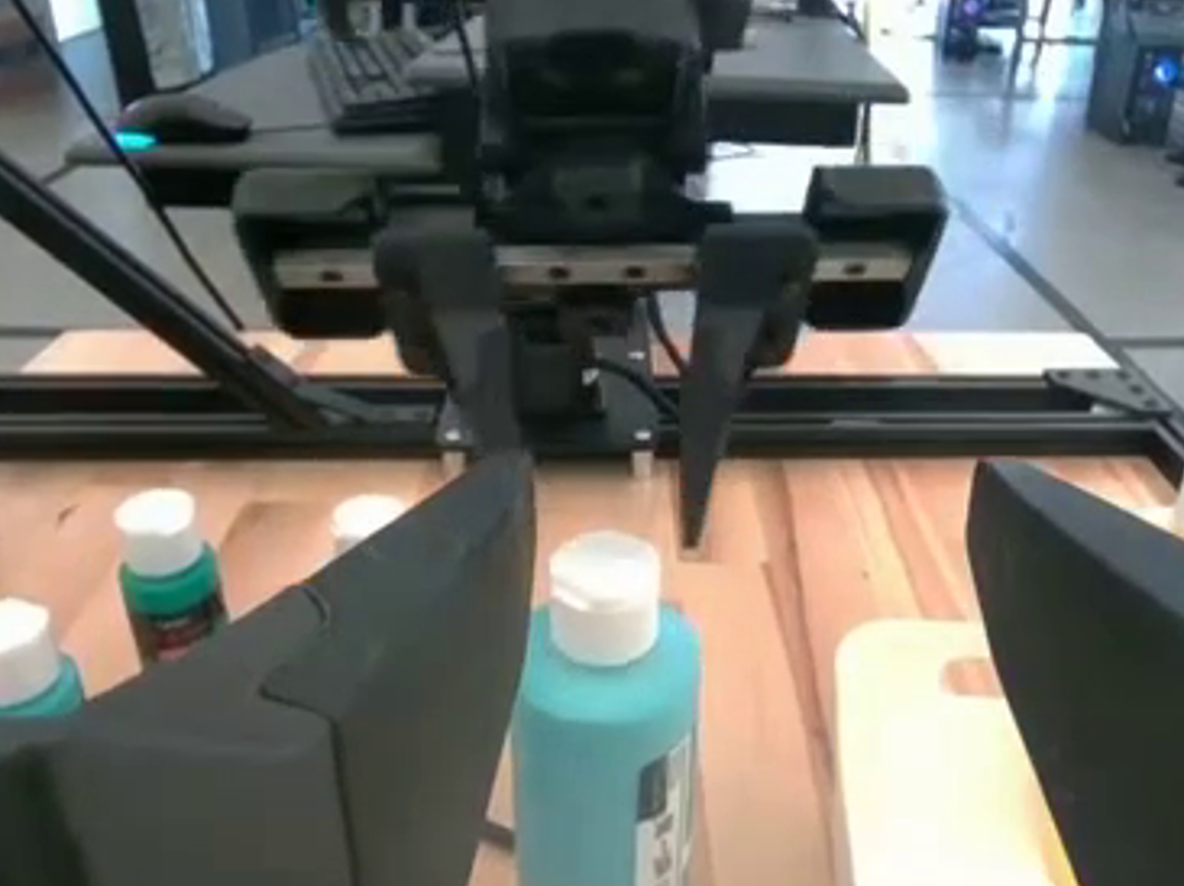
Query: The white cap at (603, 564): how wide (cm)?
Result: ~2.5 cm
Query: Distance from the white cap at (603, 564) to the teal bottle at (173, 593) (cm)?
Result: ~21.2 cm
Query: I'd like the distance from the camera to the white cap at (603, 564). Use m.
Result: ~0.253 m
